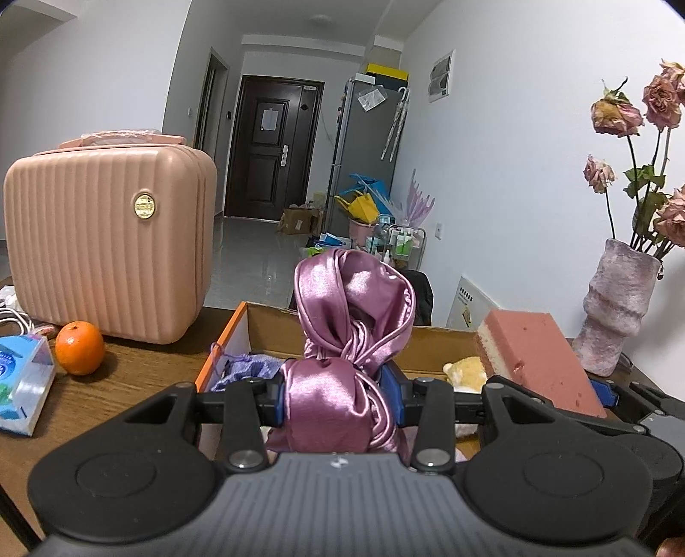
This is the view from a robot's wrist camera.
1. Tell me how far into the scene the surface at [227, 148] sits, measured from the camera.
13 feet
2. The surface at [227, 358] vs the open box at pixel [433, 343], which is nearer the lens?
the surface at [227, 358]
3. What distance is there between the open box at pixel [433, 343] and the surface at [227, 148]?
15 feet
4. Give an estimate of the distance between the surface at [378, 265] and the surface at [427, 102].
8 feet
